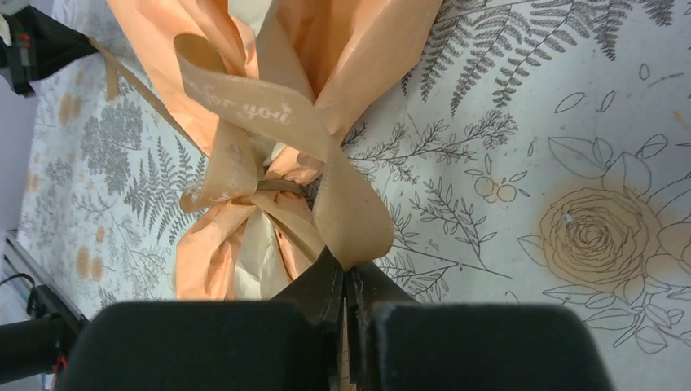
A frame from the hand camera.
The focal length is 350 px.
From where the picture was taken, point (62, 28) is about 14.7 inches away.
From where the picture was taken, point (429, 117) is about 7.3 inches away.
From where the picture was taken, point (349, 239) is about 4.3 inches away.
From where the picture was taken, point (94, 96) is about 16.8 inches away.
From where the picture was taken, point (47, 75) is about 15.4 inches away.
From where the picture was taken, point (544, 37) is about 6.2 inches away.
